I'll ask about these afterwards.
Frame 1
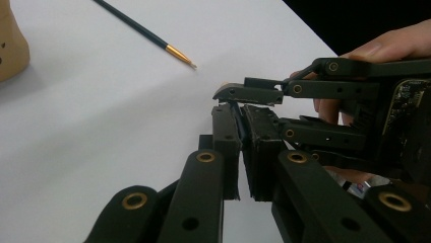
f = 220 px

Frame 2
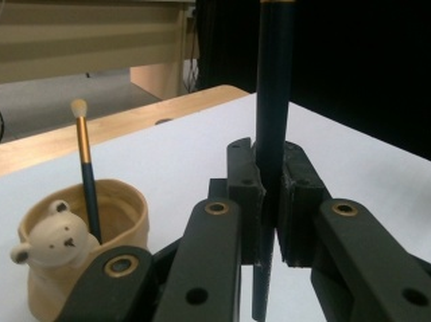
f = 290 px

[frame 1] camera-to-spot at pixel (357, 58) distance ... 12.9 cm
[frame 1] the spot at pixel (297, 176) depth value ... 6.5 cm
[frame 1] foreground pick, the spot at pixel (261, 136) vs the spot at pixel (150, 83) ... The spot at pixel (261, 136)
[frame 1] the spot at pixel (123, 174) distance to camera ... 19.0 cm
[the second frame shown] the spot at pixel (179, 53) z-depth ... 184.2 cm
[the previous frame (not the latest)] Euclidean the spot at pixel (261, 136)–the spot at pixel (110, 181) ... 15.2 cm
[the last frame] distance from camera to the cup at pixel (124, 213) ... 23.3 cm
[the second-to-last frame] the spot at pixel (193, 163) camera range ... 7.3 cm
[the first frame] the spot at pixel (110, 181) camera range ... 18.3 cm
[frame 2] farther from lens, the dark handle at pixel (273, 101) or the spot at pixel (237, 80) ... The spot at pixel (237, 80)
